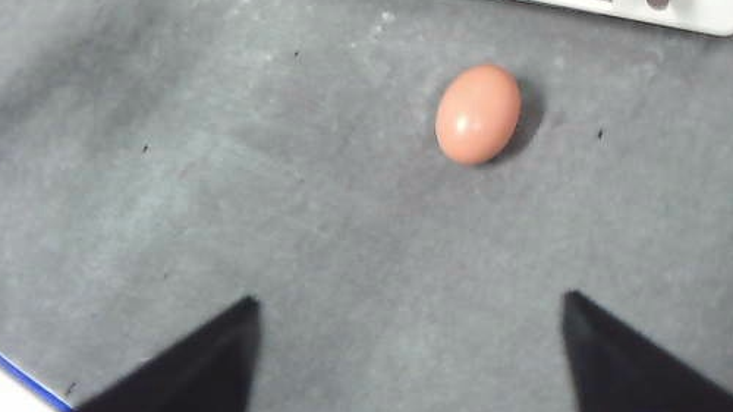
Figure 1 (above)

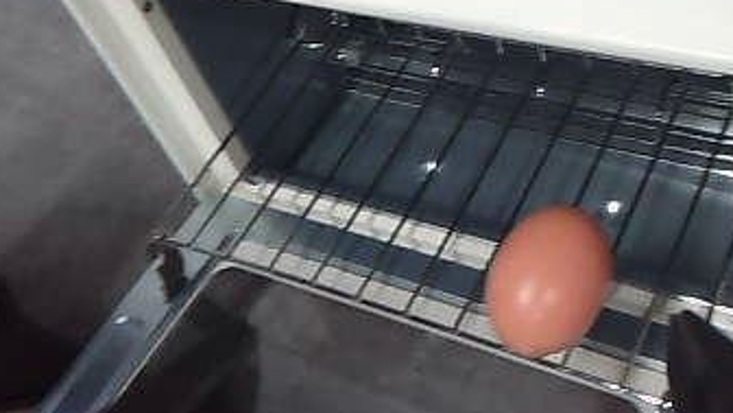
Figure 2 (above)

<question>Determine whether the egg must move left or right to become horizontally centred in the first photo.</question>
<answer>Left</answer>
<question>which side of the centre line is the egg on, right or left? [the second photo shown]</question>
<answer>Right</answer>
